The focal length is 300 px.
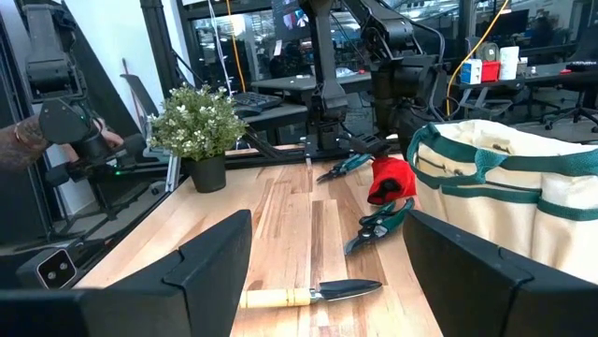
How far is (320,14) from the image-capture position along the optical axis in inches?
26.05

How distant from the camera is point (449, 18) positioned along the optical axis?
3471 mm

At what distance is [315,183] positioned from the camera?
2.085ft

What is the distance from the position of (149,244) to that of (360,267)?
0.332 m

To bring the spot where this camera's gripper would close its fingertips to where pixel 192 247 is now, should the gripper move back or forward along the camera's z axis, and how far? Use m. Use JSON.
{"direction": "back", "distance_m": 0.035}

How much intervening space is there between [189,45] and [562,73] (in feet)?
11.636

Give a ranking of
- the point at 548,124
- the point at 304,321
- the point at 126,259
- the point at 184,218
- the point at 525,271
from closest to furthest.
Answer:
the point at 525,271
the point at 304,321
the point at 126,259
the point at 184,218
the point at 548,124

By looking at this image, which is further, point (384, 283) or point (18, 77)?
point (18, 77)

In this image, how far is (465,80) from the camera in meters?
2.215

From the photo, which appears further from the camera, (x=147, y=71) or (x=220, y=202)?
(x=147, y=71)

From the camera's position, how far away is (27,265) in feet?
1.183

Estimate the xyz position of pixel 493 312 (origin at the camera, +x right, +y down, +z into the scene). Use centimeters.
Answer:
(4.1, 3.1, 6.4)

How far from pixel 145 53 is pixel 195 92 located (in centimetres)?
368.7

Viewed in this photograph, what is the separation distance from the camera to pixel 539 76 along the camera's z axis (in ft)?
7.065

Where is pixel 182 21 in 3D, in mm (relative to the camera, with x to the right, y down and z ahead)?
(-1405, -1681, 3456)

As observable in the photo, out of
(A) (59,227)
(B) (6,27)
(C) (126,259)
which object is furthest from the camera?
(A) (59,227)

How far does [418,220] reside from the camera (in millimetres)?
95

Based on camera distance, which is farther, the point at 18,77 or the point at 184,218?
the point at 18,77

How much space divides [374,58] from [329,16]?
216 millimetres

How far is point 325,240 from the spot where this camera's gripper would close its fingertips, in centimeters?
34.2

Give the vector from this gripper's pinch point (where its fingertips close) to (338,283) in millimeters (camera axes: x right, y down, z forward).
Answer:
(26, 107, 220)

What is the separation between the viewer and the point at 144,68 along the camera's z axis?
11.813 ft

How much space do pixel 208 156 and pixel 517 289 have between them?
60.2 centimetres

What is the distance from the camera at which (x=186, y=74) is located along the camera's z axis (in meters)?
0.742

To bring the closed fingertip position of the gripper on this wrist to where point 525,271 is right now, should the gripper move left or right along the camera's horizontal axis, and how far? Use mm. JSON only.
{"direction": "right", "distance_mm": 36}

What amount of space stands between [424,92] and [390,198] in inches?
7.05

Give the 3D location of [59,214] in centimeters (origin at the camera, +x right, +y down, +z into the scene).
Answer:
(-201.8, 38.6, 246.2)
